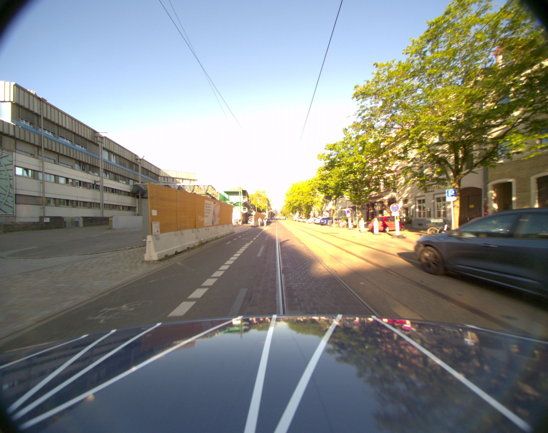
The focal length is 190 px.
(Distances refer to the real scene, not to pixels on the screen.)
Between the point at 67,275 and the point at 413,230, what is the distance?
2529 cm

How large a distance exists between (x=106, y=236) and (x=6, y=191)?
14049 millimetres

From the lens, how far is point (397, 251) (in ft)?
31.4

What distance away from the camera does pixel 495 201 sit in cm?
1348

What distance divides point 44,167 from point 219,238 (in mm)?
25428

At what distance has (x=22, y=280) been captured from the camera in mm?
5583

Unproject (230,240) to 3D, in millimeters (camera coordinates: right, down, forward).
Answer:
(-3411, 1683, 14734)

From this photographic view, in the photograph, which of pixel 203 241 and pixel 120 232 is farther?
pixel 120 232

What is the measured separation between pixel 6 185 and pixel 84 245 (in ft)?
60.2

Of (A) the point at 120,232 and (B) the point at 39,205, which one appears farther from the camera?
(B) the point at 39,205

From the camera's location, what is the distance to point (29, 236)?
1535 centimetres

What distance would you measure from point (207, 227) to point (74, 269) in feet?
23.1

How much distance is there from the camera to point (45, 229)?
20.6 meters

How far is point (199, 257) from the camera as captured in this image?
881 centimetres

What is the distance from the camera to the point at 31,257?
27.6ft

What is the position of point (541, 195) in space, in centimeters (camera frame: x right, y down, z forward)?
(1526, -133, 1103)

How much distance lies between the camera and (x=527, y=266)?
2.99 meters

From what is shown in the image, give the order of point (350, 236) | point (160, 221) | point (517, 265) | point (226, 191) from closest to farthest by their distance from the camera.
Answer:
point (517, 265) → point (160, 221) → point (350, 236) → point (226, 191)

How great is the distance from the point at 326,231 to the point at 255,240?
35.6ft

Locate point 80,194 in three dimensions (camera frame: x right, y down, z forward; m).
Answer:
(-28.55, -3.53, 28.22)

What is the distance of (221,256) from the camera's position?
8925 millimetres

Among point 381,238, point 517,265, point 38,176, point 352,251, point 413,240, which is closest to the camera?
point 517,265

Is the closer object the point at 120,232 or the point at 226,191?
the point at 120,232
